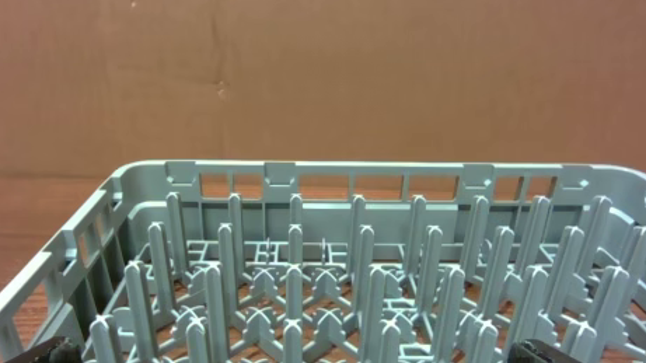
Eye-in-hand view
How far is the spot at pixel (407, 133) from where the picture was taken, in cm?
Close to 60.8 centimetres.

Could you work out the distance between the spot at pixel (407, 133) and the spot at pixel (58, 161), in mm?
492 millimetres or so.

